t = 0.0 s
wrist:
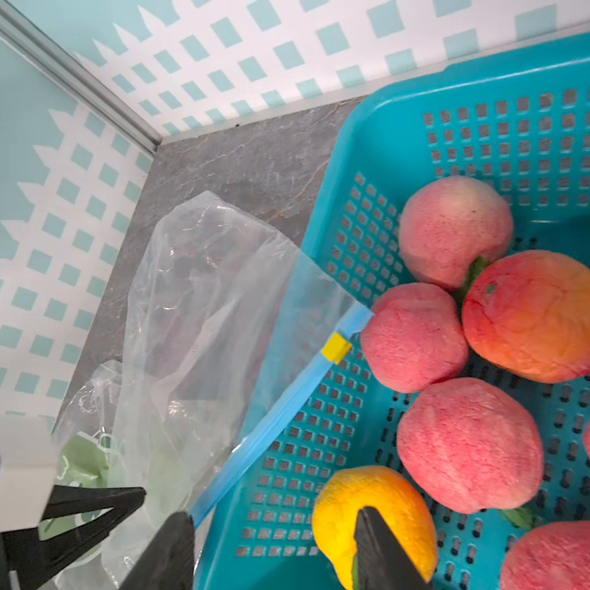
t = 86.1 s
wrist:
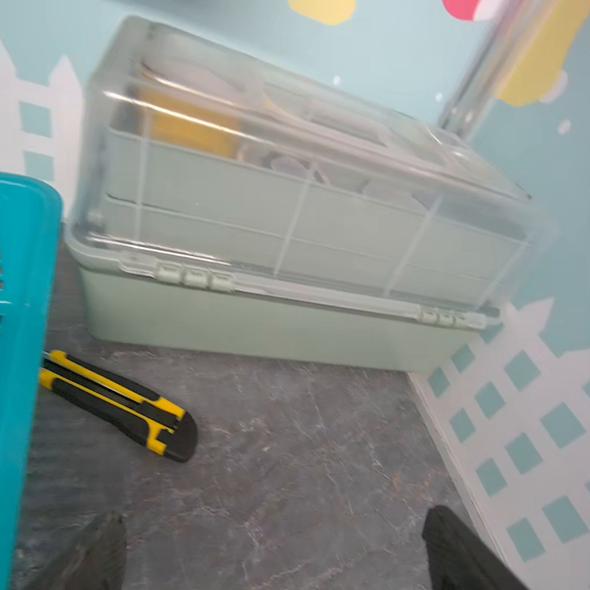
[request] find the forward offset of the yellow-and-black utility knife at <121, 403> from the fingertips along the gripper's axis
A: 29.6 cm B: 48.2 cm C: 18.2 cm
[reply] C
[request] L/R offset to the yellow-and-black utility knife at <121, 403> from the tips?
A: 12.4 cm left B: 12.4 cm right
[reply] A
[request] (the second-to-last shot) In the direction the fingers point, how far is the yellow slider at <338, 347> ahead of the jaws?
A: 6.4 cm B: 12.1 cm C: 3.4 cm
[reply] B
